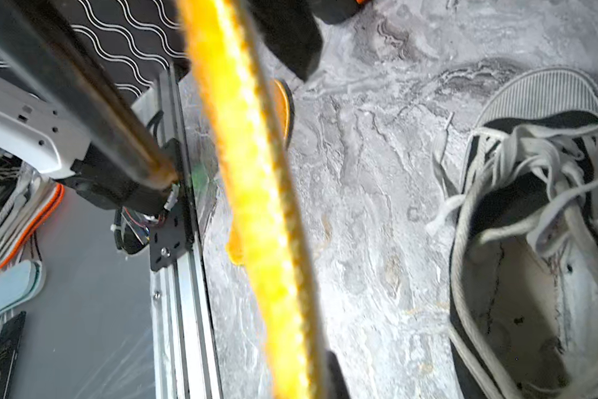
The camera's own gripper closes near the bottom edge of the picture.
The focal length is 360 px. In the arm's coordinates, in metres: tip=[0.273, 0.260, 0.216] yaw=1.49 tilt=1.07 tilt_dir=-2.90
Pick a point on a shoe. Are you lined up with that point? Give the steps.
Shoe: pixel (535, 297)
Where the gripper would land if lowered vertically: (463, 386)
Offset right in the image: about 0.057 m
Offset up in the image: about 0.047 m
Image right, in the arm's axes = (cos(yaw), sin(yaw)) = (cos(1.49), sin(1.49)) = (0.081, 0.997)
Image up, in the arm's axes = (-sin(yaw), cos(yaw)) = (-0.997, 0.081)
Move = offset right * image right + offset up * image up = 0.057 * (0.081, 0.997) + 0.047 * (-0.997, 0.081) = (-0.042, 0.061) m
New position = tip + move = (0.273, 0.260) + (-0.042, 0.061) = (0.231, 0.321) m
Distance to move = sqrt((-0.042)^2 + 0.061^2) = 0.074 m
Lined up (within 0.02 m)? 0.074 >= 0.02, so no
